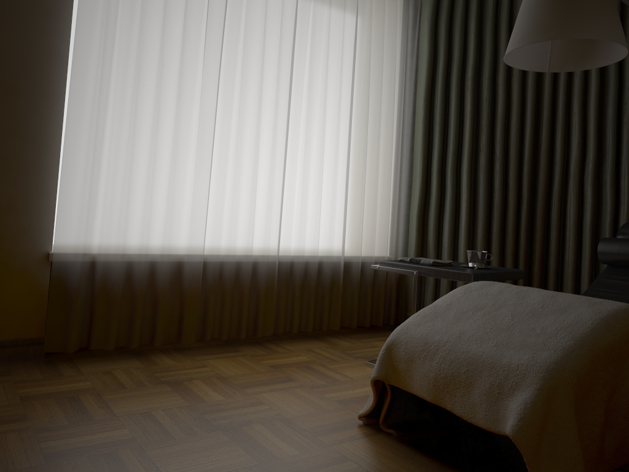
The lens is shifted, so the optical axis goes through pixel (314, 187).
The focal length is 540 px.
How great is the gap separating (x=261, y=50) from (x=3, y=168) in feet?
4.62

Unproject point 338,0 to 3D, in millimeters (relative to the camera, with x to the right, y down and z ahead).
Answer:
(145, -1144, 3335)

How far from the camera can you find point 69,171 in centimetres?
244

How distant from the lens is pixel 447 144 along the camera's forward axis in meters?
3.56

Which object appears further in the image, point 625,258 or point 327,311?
point 327,311

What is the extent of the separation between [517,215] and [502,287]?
1.72 metres

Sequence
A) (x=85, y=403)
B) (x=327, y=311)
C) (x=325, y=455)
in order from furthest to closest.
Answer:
(x=327, y=311) → (x=85, y=403) → (x=325, y=455)

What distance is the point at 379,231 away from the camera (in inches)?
138

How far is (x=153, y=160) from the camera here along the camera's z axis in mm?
2630

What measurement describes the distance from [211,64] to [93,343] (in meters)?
1.47

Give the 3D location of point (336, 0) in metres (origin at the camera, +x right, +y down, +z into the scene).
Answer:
(0.13, -1.14, 3.33)

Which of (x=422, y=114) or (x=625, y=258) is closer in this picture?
(x=625, y=258)

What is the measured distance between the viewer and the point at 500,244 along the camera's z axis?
351 centimetres

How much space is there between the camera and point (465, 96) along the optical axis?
139 inches

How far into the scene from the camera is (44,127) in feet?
8.06

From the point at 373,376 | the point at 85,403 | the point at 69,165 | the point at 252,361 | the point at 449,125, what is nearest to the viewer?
the point at 373,376

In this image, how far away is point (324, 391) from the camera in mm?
2242

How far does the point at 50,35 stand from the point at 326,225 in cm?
176

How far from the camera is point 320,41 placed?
3.24m

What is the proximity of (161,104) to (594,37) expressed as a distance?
1907 millimetres

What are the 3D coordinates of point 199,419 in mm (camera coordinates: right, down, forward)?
(-393, 796, 1861)

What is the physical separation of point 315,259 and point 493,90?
5.36 feet

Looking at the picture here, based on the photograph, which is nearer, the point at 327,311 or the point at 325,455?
the point at 325,455
